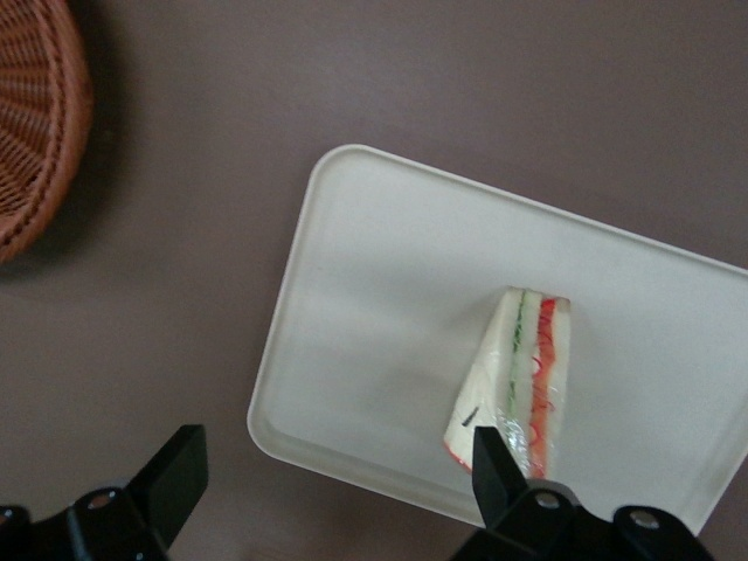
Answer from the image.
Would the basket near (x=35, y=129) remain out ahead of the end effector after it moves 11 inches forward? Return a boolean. false
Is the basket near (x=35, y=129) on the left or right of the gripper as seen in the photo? left
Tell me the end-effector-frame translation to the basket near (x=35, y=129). left: 9.4 inches, up: 5.5 inches, forward: 7.8 inches
